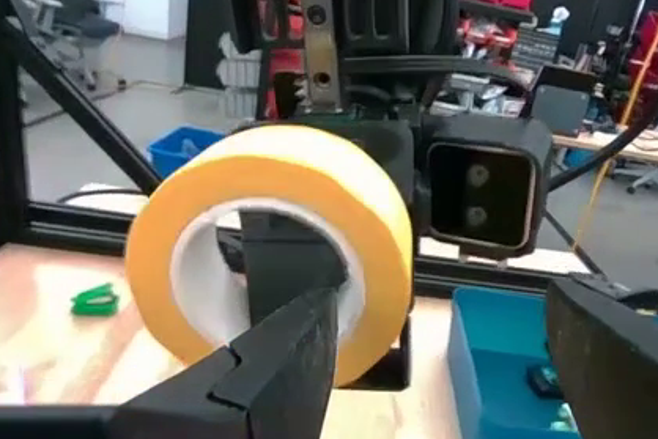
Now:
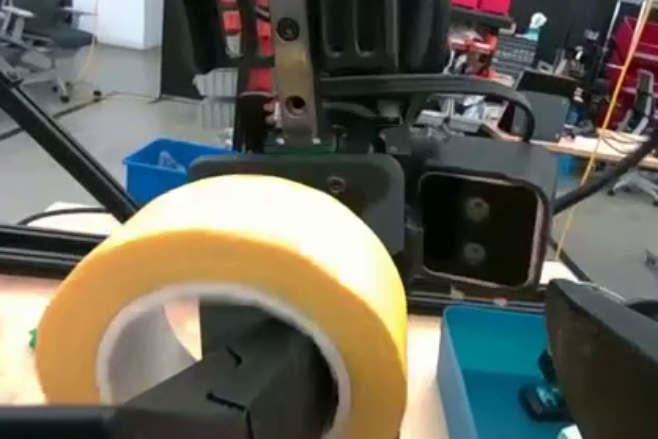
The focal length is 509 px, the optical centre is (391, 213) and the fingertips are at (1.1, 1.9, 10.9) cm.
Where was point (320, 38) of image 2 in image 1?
[343, 23]
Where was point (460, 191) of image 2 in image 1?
[464, 160]
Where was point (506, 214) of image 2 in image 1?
[504, 181]
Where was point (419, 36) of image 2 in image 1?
[431, 25]
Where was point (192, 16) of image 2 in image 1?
[236, 5]
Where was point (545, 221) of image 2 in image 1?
[537, 187]
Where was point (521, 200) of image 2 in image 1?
[518, 168]
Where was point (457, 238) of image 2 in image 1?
[461, 203]
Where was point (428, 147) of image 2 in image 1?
[437, 121]
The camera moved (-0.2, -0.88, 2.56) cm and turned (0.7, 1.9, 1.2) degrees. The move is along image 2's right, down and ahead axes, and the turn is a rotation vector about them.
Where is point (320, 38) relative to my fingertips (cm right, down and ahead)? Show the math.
In image 1: (343, 23)
Lens distortion: small
Corrected for the turn = (343, 23) rotated by (-0.7, -1.9, -1.2) degrees = (322, 31)
Parallax in y = 31 - 38 = -7 px, too small to triangulate
Estimated depth ≈ 14.1 cm
Right of the camera = (x - centre x) × depth / focal length = (320 - 391) × 14.1 / 509 = -2.0 cm
Down from the camera = (y - centre y) × depth / focal length = (38 - 213) × 14.1 / 509 = -4.8 cm
From the fingertips = (right, down, depth) - fingertips = (-2.0, -4.8, 14.1) - (1.1, 1.9, 10.9) = (-3.1, -6.7, 3.2) cm
If I closed now, would that point be between the fingertips? no
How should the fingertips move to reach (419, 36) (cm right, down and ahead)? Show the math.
In image 1: (431, 25)
Lens distortion: small
Corrected for the turn = (431, 25) rotated by (-0.7, -1.9, -1.2) degrees = (410, 32)
Parallax in x = 410 - 419 = -9 px, too small to triangulate
Estimated depth ≈ 20.1 cm
Right of the camera = (x - centre x) × depth / focal length = (419 - 391) × 20.1 / 509 = 1.1 cm
Down from the camera = (y - centre y) × depth / focal length = (36 - 213) × 20.1 / 509 = -7.0 cm
From the fingertips = (right, down, depth) - fingertips = (1.1, -7.0, 20.1) - (1.1, 1.9, 10.9) = (0.0, -8.9, 9.2) cm
If I closed now, would that point be between the fingertips? no
